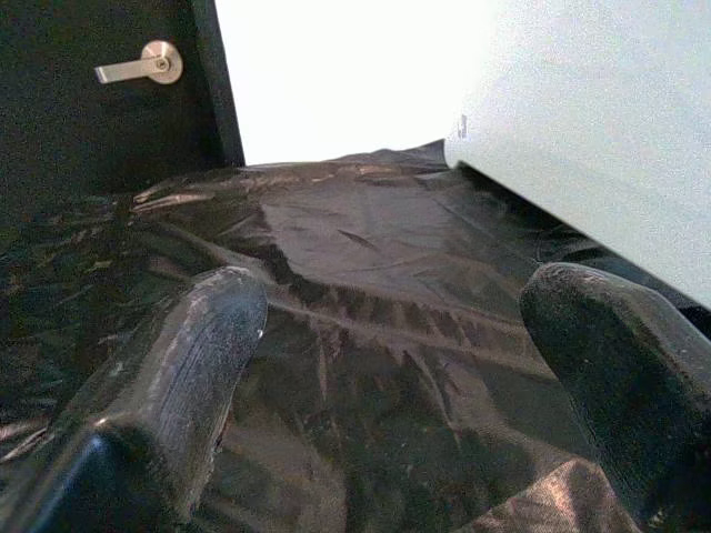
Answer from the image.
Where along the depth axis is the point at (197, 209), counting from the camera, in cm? 48.7 cm.
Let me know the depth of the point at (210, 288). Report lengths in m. 0.081 m.
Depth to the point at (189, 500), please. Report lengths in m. 0.068 m.
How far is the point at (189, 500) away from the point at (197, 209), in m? 0.456 m.
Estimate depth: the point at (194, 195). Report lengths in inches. 20.2 in.
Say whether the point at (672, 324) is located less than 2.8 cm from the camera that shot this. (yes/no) No.
